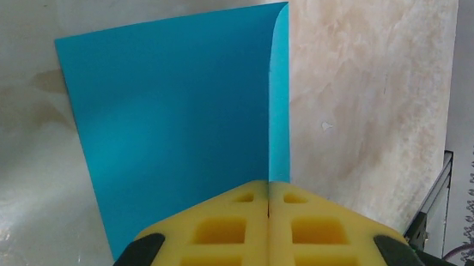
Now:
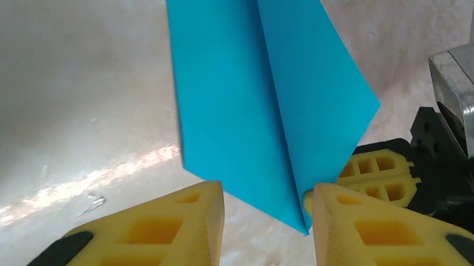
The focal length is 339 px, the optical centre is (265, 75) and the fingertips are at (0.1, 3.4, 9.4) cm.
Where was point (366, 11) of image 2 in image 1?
[317, 102]
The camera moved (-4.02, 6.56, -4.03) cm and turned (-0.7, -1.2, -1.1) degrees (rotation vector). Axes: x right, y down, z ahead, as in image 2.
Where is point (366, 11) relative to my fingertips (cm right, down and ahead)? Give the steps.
Match in image 1: (317, 102)
Lens distortion: small
Corrected for the turn = (317, 102) rotated by (0.7, 1.2, 1.1) degrees = (324, 99)
Disparity in y = 99 - 11 = 88 px
Pixels from centre = 99 - 75 = 24 px
Depth = (focal length * move down - pixels from centre * move ahead) / disparity = (339 * 6.56 - 24 * (-4.03)) / 88 = (2223.84 - (-96.72)) / 88 = 2320.56 / 88 = 26.4 cm
Right of the camera = (x - centre x) * depth / focal length = (366 - 265) * 26.4 / 339 = 7.9 cm
Down from the camera = (y - centre y) * depth / focal length = (11 - 75) * 26.4 / 339 = -5.0 cm
From the fingertips = (right, down, depth) - fingertips = (7.9, -5.0, 26.4) - (0.1, 3.4, 9.4) = (7.8, -8.4, 17.0) cm
Would the fingertips close on that exact spot? no
